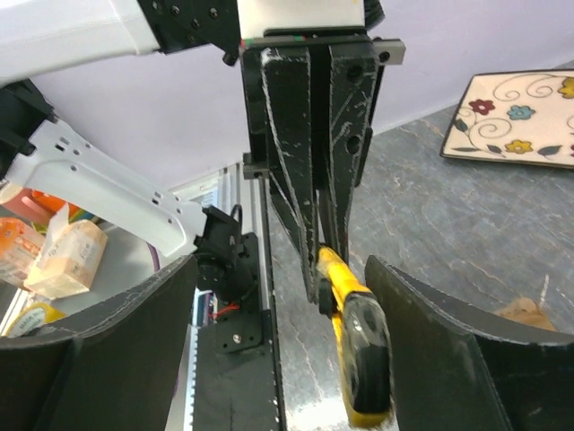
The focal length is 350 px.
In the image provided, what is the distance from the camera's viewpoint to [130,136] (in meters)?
0.686

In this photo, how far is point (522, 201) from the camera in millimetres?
464

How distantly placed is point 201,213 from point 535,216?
1.398 feet

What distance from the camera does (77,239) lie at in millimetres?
668

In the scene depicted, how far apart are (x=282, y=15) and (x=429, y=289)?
0.136 metres

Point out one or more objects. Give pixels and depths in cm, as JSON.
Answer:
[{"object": "patterned plate", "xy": [511, 118], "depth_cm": 54.6}]

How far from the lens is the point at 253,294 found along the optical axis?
51.9 centimetres

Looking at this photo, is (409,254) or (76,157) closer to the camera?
(76,157)

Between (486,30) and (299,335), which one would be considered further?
(486,30)

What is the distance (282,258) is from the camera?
21.86 inches

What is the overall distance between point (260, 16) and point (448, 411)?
167mm

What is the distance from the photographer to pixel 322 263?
158mm

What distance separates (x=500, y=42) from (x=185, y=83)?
0.573m

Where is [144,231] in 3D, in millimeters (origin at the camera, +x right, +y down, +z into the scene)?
(-160, 17, 398)

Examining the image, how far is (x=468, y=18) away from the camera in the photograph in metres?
0.593

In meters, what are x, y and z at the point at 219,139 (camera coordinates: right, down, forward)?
(-0.135, -0.156, 0.716)

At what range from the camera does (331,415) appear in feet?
1.279
